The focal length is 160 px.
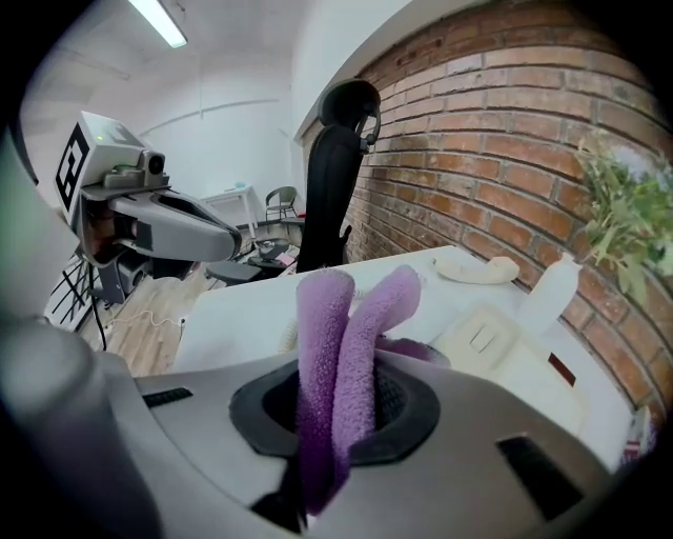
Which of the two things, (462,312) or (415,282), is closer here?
(415,282)

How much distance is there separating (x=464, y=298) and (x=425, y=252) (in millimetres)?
158

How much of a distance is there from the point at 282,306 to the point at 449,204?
0.48 meters

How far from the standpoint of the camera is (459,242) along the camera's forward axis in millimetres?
375

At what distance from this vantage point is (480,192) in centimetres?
28.4

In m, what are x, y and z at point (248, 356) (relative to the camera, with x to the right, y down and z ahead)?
(-0.099, 0.097, 0.147)

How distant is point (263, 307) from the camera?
20.6 cm

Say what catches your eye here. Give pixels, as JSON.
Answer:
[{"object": "cloth", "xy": [337, 317]}]

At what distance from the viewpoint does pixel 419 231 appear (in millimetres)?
508

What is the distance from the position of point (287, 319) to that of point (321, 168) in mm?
287

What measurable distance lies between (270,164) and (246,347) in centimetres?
289.5

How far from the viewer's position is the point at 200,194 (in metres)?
2.01

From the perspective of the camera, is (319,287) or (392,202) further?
(392,202)

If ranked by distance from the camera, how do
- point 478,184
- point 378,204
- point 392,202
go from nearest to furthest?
point 478,184, point 392,202, point 378,204

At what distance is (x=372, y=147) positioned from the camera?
0.63m

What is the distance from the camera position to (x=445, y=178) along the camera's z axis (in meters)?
0.36

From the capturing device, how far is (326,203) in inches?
14.73

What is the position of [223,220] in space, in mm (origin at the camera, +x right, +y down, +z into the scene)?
(-101, -41, 117)
